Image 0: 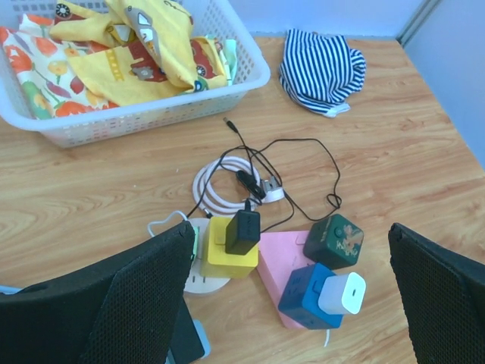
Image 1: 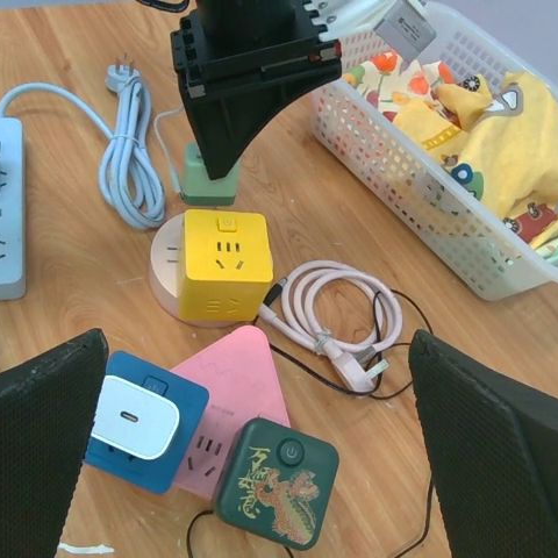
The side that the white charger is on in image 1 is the left.
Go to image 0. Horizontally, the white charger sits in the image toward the right.
